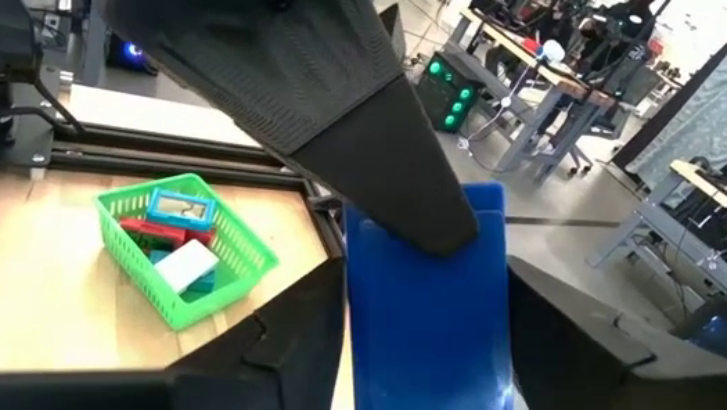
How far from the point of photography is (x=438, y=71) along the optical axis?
364.4cm

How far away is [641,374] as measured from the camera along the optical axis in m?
0.055

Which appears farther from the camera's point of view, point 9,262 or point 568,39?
point 568,39

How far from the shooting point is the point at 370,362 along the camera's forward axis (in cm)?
9.6

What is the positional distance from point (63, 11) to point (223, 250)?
2081 millimetres

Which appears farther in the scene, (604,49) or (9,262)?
(604,49)

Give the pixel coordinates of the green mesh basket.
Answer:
(183, 245)

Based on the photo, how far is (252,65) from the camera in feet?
0.294

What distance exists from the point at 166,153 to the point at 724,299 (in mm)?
2633

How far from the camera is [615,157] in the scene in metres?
4.975

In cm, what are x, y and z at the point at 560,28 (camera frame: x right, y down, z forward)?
(157.9, -141.8, 351.0)

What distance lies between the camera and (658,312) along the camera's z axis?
2.775 meters

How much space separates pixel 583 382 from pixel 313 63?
75 mm

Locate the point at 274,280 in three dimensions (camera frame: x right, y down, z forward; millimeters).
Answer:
(-101, 86, 519)

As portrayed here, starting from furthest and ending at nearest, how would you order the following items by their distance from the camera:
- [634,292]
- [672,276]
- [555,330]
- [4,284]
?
[634,292], [672,276], [4,284], [555,330]

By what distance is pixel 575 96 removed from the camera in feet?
10.070

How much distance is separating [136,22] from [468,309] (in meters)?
0.086

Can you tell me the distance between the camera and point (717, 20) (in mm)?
4016
